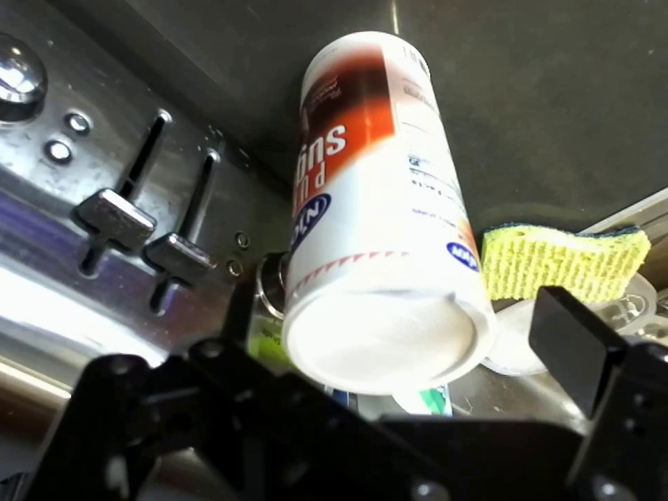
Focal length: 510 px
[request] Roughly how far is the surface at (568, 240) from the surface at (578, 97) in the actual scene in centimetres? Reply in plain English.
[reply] It's about 11.3 centimeters.
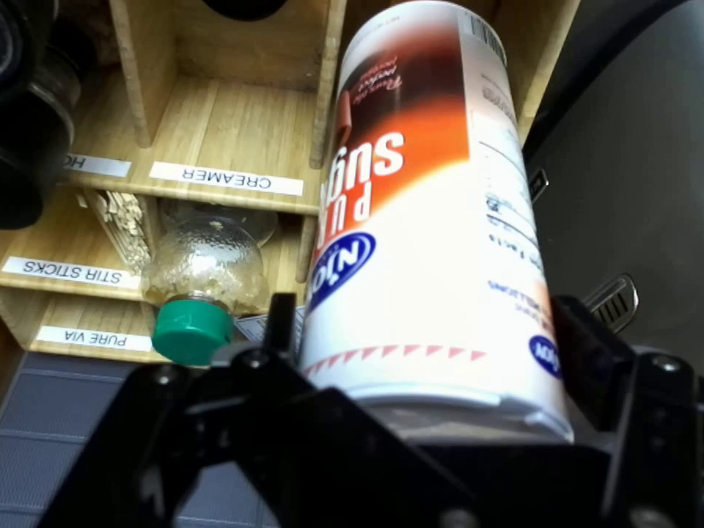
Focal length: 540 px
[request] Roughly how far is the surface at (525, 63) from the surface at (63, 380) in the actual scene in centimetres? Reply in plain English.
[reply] It's about 37.9 centimeters.
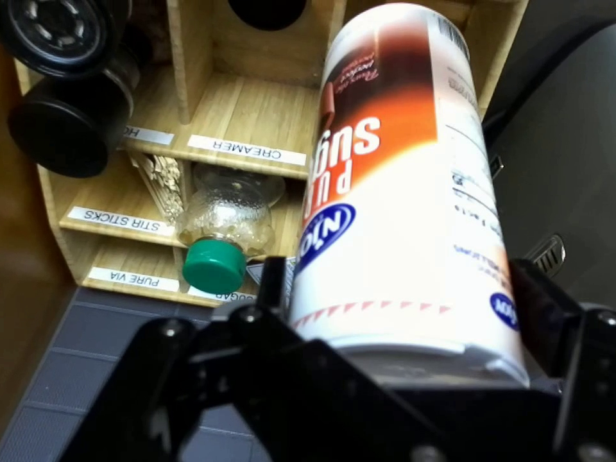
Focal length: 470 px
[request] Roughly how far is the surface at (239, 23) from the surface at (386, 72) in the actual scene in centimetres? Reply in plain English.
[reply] It's about 20.2 centimeters.
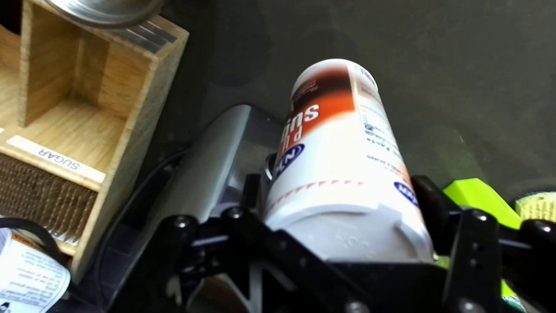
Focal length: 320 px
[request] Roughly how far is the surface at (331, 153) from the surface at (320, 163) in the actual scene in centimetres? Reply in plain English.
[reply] It's about 0.9 centimeters.
